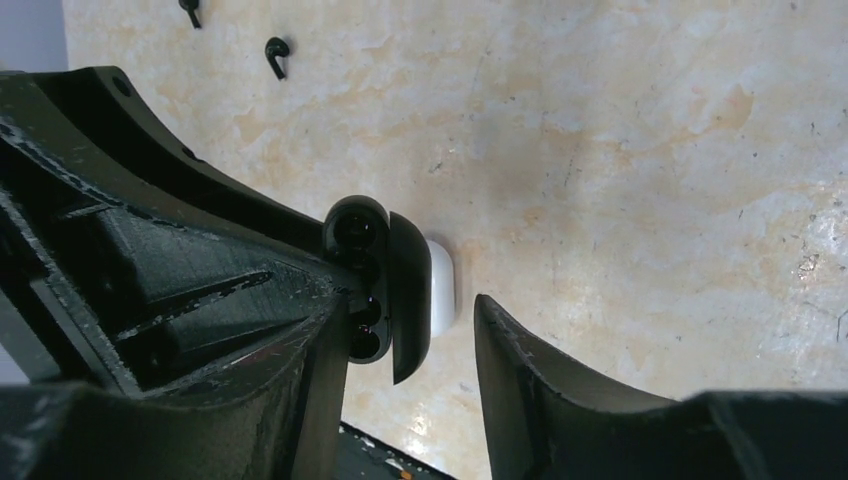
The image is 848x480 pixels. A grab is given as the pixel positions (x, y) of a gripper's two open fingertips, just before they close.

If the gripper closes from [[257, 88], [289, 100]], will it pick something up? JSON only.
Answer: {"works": false, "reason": "misses"}

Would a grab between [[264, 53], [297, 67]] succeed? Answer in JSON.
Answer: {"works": true}

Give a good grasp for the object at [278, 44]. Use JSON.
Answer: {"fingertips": [[267, 72], [294, 35]]}

